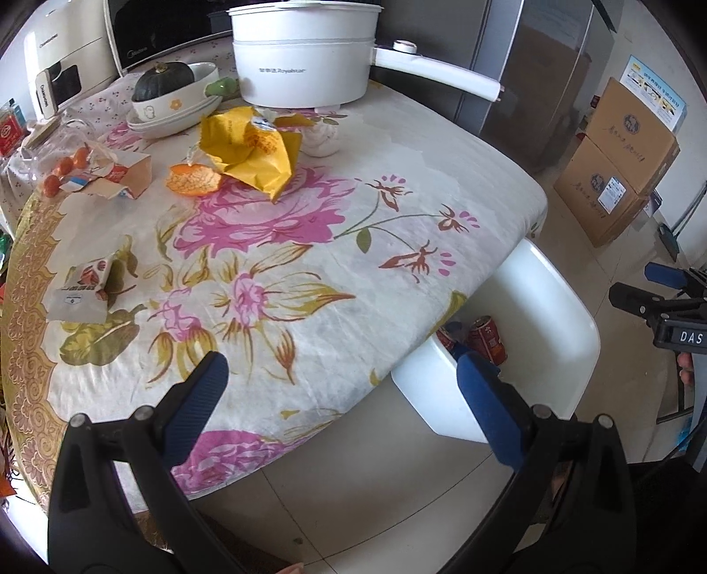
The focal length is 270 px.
> Please determine whether the orange peel at pixel x=192, y=178 is closer to the camera than the white electric pot at pixel x=304, y=66. Write 1 for yes and 0 for no.
1
> Please determine whether the spot at pixel x=378, y=55 is closer to the camera than the torn brown carton at pixel x=123, y=175. Write 1 for yes and 0 for no.
0
> Please determine whether the dark green squash at pixel x=162, y=81 is closer to the camera than the spot at pixel x=484, y=336. Write 1 for yes and 0 for no.
1
> Please determine whether the spot at pixel x=173, y=211 is closer to the camera than the spot at pixel x=440, y=306. Write 1 for yes and 0 for no.
0
> Please determine whether the spot at pixel x=573, y=230 is closer to the camera than the floral tablecloth at pixel x=274, y=247. Write 1 for yes and 0 for no.
0
> The crumpled yellow paper bag at pixel x=252, y=150 and the spot at pixel x=550, y=188: which is further from the camera?
The spot at pixel x=550, y=188 is the farther one.
> What distance is the spot at pixel x=365, y=151 from the camera at, in mm?
Somewhere near 298 mm.
